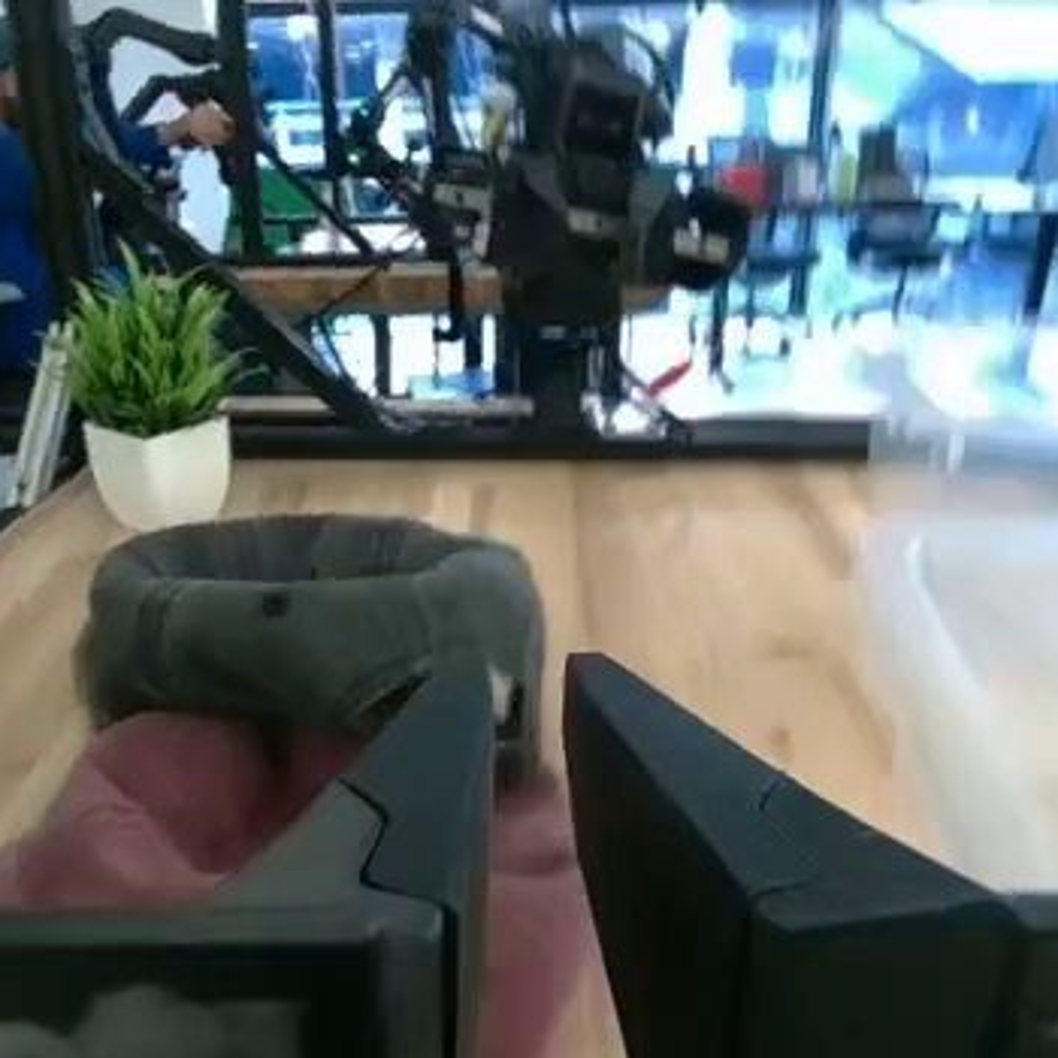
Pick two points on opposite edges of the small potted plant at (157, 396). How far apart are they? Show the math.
Physical size ≈ 10.1 cm
Edges: (83, 419), (236, 374)
Apparent size = √((236 − 83)² + (419 − 374)²) = 159 px
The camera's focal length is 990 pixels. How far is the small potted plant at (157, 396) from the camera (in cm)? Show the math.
Distance from the camera = focal length × physical size ÷ apparent size = 990 × 10.1 ÷ 159 = 62.9 cm
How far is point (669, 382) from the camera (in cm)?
79.8
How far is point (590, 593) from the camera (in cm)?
54.1
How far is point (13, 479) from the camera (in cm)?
68.5
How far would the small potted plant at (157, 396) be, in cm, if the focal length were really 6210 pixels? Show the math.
Distance from the camera = focal length × physical size ÷ apparent size = 6210 × 10.1 ÷ 159 = 394.5 cm
